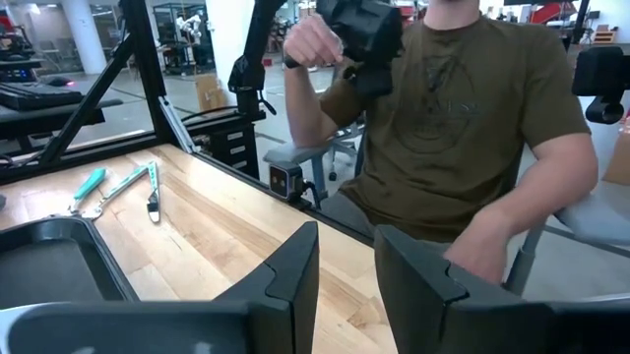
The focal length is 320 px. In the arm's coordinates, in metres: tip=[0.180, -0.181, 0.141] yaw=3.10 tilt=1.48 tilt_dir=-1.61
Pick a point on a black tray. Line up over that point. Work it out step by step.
Black tray: pixel (60, 266)
Spot straight below the gripper: below the picture
Offset right in the picture ~ -0.295 m
Offset up in the picture ~ 0.176 m
Picture right, in the arm's axes = (cos(yaw), sin(yaw)) = (cos(3.10), sin(3.10)) = (-0.999, 0.042)
Picture up, in the arm's axes = (-sin(yaw), cos(yaw)) = (-0.042, -0.999)
Move = offset right * picture right + offset up * picture up = -0.295 * (-0.999, 0.042) + 0.176 * (-0.042, -0.999) = (0.287, -0.188) m
New position = tip + move = (0.180, -0.181) + (0.287, -0.188) = (0.467, -0.369) m
Length of the move = sqrt(0.287**2 + (-0.188)**2) = 0.343 m
Lined up before the move (within 0.02 m)? 0.343 >= 0.02, so no
